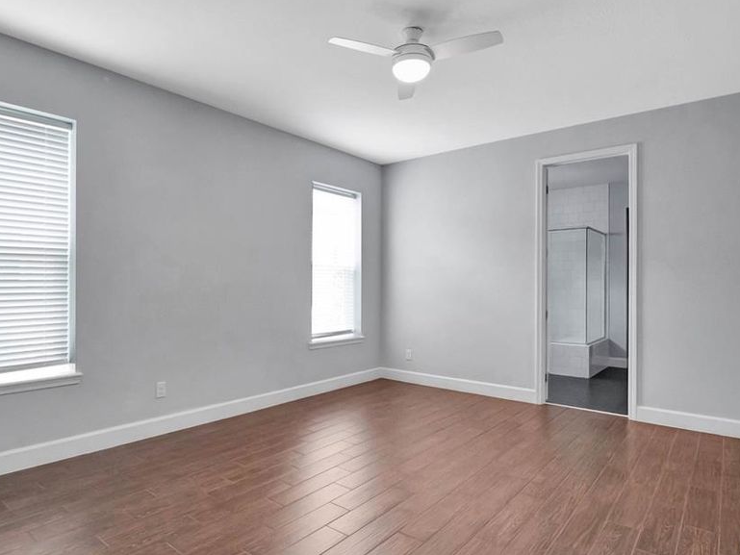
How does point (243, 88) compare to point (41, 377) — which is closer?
point (41, 377)

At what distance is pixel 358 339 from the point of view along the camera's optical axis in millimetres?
5836

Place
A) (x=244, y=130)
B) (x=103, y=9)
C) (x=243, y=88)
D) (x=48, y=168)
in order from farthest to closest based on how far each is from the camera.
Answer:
(x=244, y=130), (x=243, y=88), (x=48, y=168), (x=103, y=9)

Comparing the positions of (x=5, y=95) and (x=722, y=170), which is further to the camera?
(x=722, y=170)

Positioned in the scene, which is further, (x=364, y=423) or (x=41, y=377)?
(x=364, y=423)

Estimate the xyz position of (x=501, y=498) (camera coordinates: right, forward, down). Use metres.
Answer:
(0.76, 2.83, 1.30)

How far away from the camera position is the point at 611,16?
9.52ft

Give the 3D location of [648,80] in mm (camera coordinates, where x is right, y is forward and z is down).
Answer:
(2094, 3795, -1486)

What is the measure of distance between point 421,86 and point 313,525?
10.3 ft

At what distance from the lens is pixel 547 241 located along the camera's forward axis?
5082 mm

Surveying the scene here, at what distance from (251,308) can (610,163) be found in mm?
4792

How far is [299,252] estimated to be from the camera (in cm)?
508

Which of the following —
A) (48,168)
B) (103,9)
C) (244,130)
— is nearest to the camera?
(103,9)

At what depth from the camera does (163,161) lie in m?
3.84

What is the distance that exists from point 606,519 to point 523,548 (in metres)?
0.60

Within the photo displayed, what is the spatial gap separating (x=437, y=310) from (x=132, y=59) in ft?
13.0

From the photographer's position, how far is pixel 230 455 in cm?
338

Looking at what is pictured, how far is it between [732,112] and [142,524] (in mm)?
5158

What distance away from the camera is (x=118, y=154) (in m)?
3.56

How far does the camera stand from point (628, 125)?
4.56 m

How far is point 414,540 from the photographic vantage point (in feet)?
7.73

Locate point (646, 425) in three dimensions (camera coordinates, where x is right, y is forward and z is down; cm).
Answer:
(239, 430, 129)

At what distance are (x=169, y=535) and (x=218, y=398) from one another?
1.95 m
